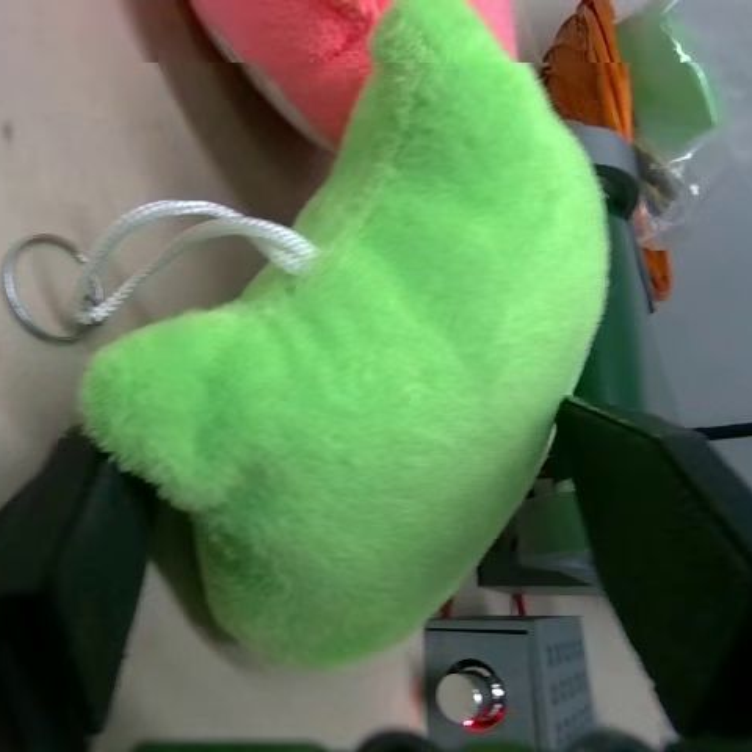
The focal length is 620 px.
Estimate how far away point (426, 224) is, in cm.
9.0
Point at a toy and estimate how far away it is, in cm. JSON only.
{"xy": [345, 423], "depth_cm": 7.9}
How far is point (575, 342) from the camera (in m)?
0.100
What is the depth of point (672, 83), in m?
0.455
